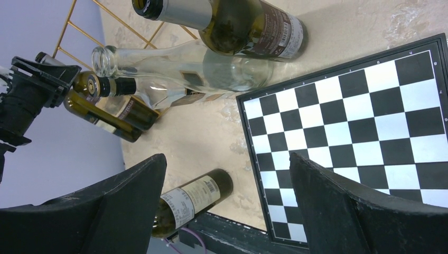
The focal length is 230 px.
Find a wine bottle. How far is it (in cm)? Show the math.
Position in the image: (185, 64)
Endpoints: (178, 85), (185, 42)
Span in pixels = sqrt((185 - 178)^2 + (85 - 42)^2) = 44 px
True span ≈ 5.6 cm
Depth = focal length * true span / span in pixels = 230 * 5.6 / 44 = 29.3 cm
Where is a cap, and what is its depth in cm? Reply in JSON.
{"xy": [103, 87], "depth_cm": 28.1}
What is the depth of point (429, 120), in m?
0.292
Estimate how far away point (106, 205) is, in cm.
9.3
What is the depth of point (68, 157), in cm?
75.9
